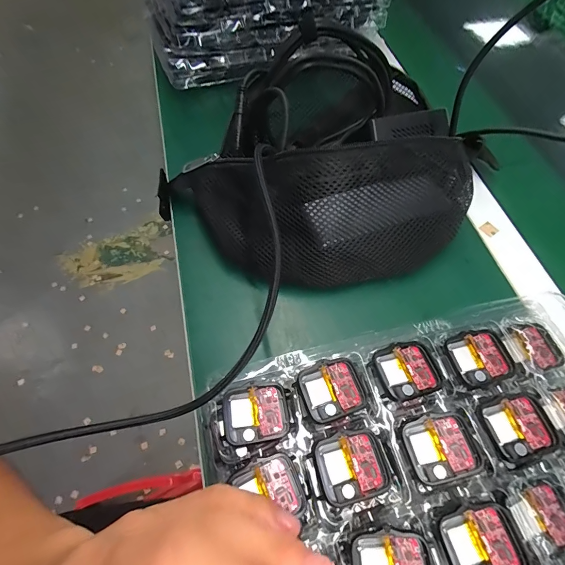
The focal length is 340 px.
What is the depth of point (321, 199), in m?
0.247
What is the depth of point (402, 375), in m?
0.234
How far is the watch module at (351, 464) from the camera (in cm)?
20.8
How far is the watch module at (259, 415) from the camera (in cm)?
22.8
